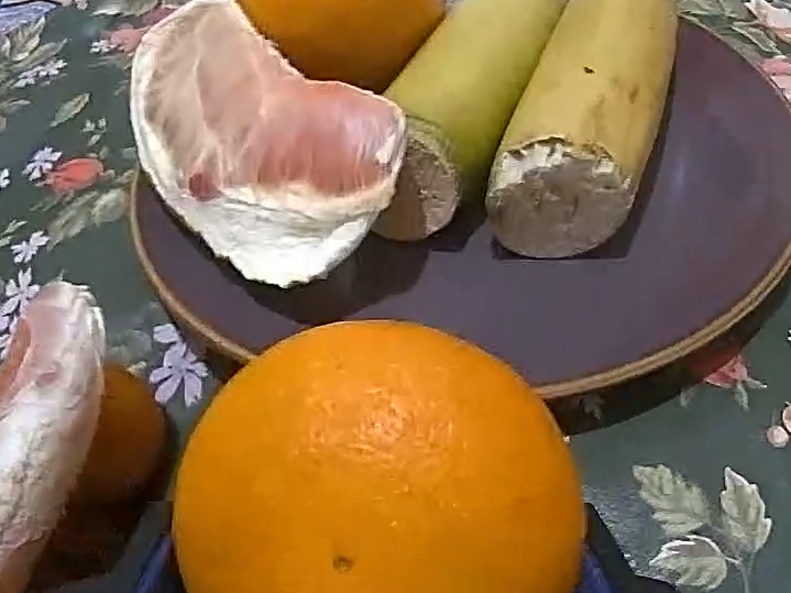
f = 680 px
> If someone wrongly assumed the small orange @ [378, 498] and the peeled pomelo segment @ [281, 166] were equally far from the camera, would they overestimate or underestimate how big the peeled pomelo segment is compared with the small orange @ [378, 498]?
underestimate
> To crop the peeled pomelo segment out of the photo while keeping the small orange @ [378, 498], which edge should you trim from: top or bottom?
top
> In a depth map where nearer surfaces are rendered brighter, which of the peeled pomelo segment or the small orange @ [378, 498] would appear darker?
the peeled pomelo segment
